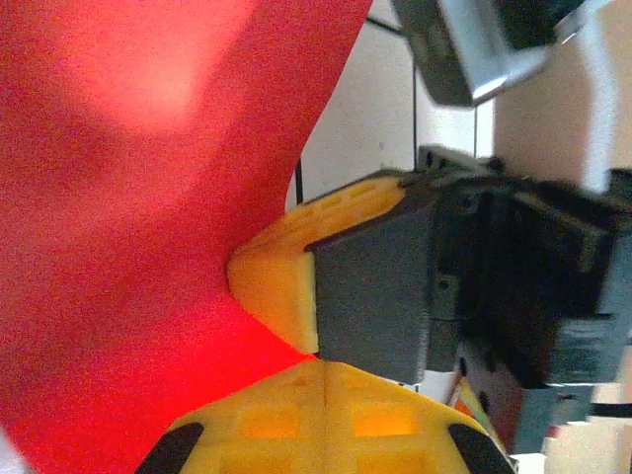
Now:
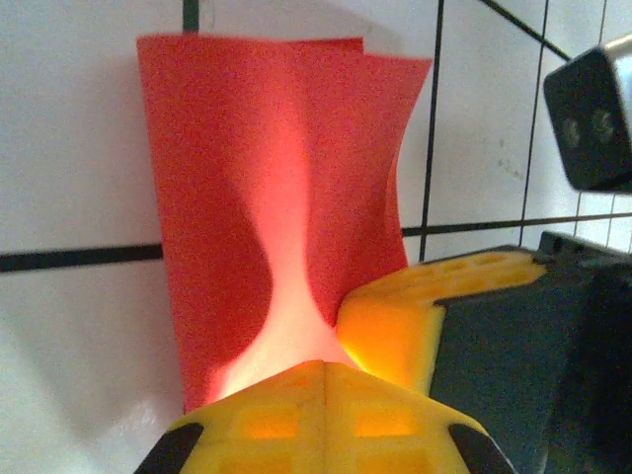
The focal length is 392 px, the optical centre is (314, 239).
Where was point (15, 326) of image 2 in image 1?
out of view
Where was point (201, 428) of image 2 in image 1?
on the gripper
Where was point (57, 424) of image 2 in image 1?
out of view
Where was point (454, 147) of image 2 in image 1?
[327, 160]
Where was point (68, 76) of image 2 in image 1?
out of view
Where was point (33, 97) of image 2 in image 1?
out of view
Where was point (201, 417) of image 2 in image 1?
on the gripper
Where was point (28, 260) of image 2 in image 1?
out of view
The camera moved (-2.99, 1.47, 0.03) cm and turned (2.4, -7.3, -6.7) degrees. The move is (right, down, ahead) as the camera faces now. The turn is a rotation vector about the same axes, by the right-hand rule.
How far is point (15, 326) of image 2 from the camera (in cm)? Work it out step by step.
Match in image 1: out of view, so can't triangulate
Depth ≈ 7.5 cm
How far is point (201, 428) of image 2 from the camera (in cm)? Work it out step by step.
Match in image 1: it moves with the camera, so can't triangulate
Depth ≈ 6.3 cm
